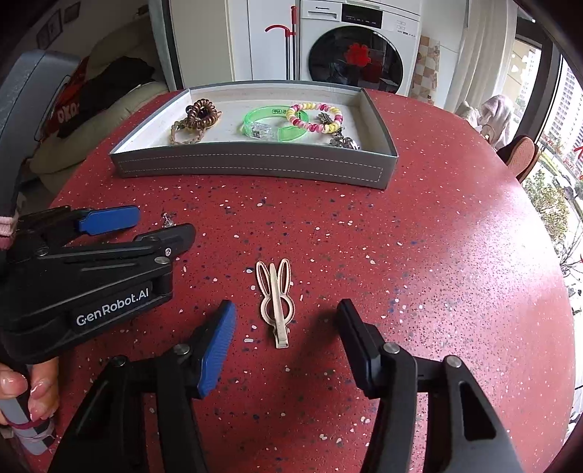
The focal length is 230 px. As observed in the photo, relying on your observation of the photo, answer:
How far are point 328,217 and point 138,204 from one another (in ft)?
0.571

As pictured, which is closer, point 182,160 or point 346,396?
point 346,396

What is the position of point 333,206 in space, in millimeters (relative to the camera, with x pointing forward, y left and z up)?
(175, -33, 24)

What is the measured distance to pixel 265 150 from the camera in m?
0.171

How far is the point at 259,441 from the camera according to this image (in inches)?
3.14

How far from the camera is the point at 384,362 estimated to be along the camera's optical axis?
68 millimetres

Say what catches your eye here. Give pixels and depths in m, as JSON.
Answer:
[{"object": "beige rabbit hair clip", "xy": [275, 299], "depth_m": 0.127}]

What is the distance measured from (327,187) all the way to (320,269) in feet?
0.256

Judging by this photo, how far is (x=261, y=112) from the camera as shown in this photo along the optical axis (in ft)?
0.833

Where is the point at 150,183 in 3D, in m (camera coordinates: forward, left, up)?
(0.197, 0.145, 0.058)

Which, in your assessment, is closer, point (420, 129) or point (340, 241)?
point (340, 241)

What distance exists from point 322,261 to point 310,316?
0.124 feet

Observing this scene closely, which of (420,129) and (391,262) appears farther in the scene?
(420,129)

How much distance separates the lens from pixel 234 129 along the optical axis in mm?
245

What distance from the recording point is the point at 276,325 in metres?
0.115

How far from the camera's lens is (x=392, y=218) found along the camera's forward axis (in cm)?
17.0

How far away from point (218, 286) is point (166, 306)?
1.50 inches

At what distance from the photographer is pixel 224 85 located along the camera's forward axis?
300 mm
